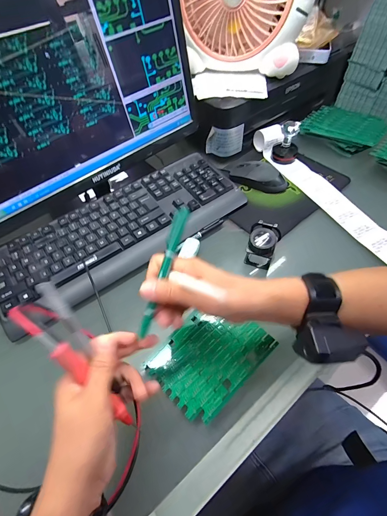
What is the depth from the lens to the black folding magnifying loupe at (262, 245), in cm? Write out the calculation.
Edges: (268, 223), (257, 268)
Real span parallel to the image plane ~ 7.2 cm
Apparent span = sqrt((268 - 257)**2 + (268 - 223)**2) = 46 px
Focal length ~ 260 px
Distance from the camera = focal length * real span / apparent span = 260 * 7.2 / 46 = 40.7 cm
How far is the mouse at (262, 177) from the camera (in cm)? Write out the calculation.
Edges: (230, 167), (288, 185)
Real span parallel to the image plane ~ 12.0 cm
Apparent span = sqrt((288 - 230)**2 + (185 - 167)**2) = 61 px
Distance from the camera = focal length * real span / apparent span = 260 * 12.0 / 61 = 51.1 cm
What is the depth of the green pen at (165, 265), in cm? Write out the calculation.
Edges: (184, 206), (141, 339)
Real span parallel to the image plane ~ 14.3 cm
Apparent span = sqrt((184 - 141)**2 + (339 - 206)**2) = 140 px
Distance from the camera = focal length * real span / apparent span = 260 * 14.3 / 140 = 26.6 cm
